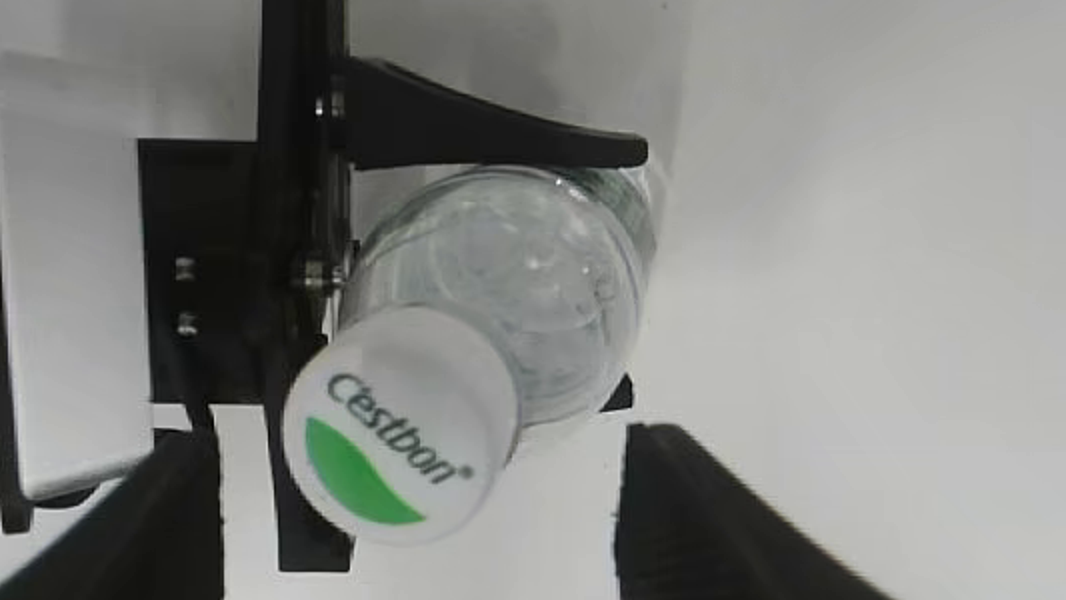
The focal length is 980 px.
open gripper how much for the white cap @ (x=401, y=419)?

2.9 centimetres, roughly.

